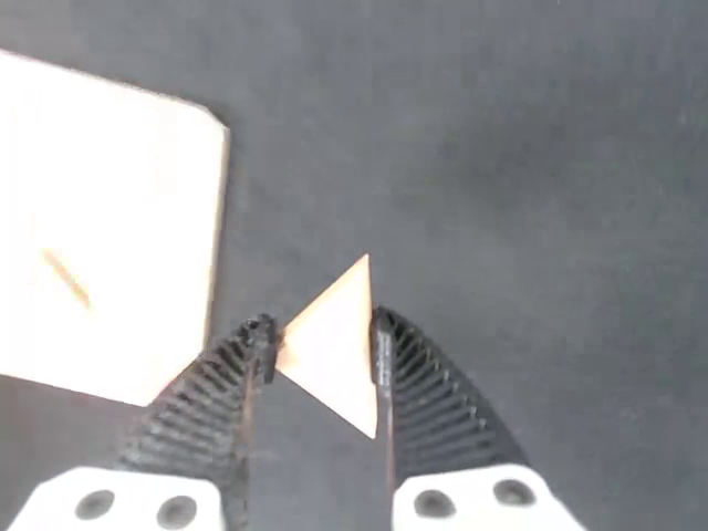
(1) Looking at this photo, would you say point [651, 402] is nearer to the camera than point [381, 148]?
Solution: No.
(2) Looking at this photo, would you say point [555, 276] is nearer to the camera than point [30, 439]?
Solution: Yes.
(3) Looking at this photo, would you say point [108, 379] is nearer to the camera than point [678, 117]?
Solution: No.
